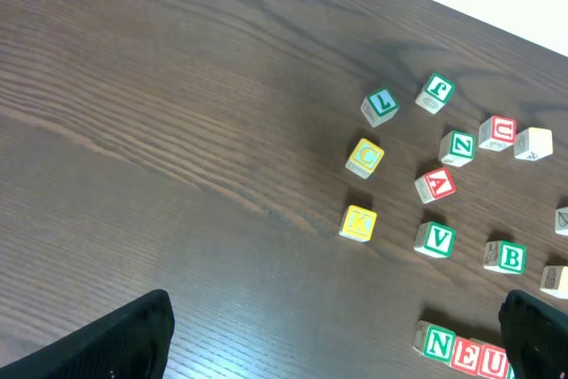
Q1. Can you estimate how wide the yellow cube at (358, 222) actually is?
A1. 3 centimeters

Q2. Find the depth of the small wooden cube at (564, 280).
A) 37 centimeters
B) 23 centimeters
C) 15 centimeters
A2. A

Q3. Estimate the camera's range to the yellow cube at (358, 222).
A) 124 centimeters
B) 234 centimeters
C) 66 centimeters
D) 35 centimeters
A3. D

